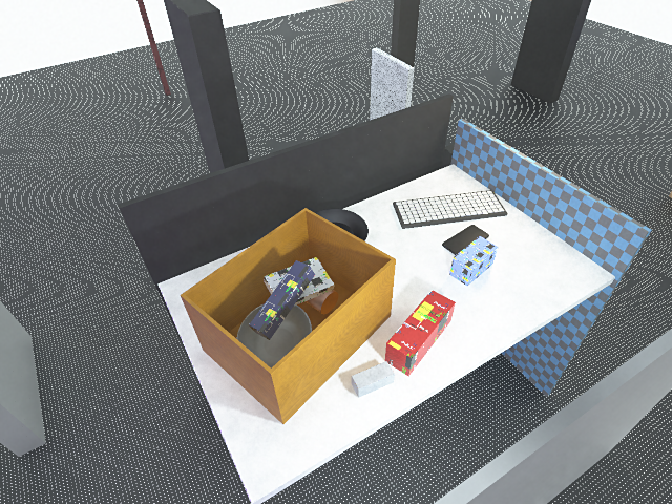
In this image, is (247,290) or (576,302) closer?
(247,290)

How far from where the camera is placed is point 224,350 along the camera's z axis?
1007 mm

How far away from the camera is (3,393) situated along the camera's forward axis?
153.7 centimetres

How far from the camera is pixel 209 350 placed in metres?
1.11

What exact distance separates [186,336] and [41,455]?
3.269 ft

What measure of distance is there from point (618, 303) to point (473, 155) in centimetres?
111.8

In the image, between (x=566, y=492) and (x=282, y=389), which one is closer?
(x=282, y=389)

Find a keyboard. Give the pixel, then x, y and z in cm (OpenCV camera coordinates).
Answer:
[448,209], at (37.7, -14.2, 150.8)

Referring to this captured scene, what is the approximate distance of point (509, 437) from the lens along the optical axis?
65.77 inches

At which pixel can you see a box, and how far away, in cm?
(419,332), 108.4 cm

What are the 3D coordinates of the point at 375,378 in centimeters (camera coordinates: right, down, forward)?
(9.1, 29.3, 104.6)

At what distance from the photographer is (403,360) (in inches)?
41.78

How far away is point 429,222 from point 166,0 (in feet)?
5.32

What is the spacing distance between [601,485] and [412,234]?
1086 mm

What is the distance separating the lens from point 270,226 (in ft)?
5.02

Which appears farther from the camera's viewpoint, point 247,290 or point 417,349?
point 247,290

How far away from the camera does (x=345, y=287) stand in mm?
1283

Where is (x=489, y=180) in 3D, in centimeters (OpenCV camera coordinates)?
(54.2, -25.3, 158.9)

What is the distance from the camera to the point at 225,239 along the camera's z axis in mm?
1462

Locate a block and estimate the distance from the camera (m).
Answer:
[373,379], 1.044 m
